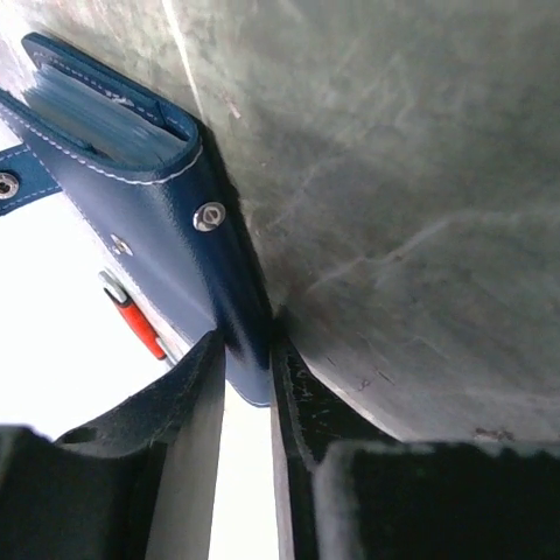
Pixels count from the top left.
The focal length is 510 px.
(1) How far must the arm move sideways so the gripper is aligned with the card holder at (156,209) in centimetres?
Solution: 1.7 left
(2) What's the camera's distance to the card holder at (156,209) in centimetres? Just the number.
Solution: 10.3
